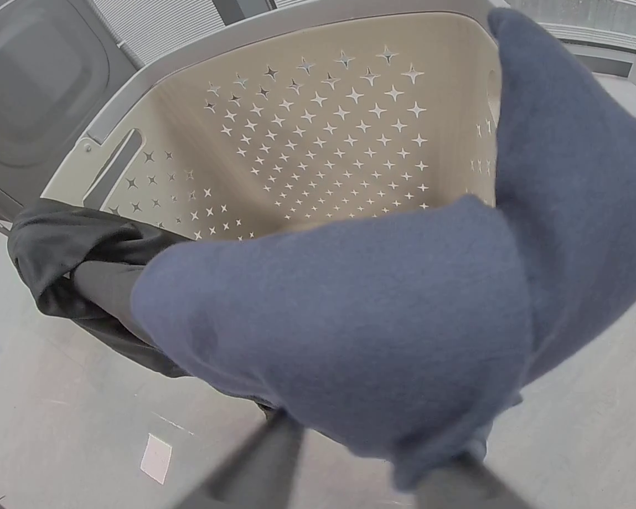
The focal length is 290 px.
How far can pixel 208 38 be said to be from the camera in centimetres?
23.9

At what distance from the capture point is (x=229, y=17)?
58.3 cm

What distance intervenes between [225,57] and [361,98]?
5.88 inches

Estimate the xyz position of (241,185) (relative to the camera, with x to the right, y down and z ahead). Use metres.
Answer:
(-0.119, -0.106, 0.435)

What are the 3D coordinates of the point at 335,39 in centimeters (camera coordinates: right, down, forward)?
(1.2, -18.7, 21.4)

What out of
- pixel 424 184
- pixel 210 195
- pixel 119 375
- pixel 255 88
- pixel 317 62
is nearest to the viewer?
pixel 317 62

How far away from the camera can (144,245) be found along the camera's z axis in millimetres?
232

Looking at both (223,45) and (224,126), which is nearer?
(223,45)

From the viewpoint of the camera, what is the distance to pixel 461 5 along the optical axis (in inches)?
5.62

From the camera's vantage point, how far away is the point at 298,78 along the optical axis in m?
0.262

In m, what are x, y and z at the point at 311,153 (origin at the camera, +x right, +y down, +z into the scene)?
(-0.010, -0.129, 0.358)

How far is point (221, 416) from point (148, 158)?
1.286 feet

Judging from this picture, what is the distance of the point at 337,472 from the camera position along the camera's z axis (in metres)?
0.331

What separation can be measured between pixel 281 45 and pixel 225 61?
0.229 ft

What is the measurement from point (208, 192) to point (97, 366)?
53.9cm

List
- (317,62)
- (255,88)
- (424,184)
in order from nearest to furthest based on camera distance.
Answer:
(317,62)
(255,88)
(424,184)

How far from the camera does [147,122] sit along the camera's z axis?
29.8 cm

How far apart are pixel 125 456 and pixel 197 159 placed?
1.877 ft

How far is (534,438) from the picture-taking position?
0.862 ft

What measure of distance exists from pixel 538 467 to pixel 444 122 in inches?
16.55

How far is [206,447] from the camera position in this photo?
0.405 meters

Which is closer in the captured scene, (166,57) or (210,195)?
(166,57)

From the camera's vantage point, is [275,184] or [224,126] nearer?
[224,126]
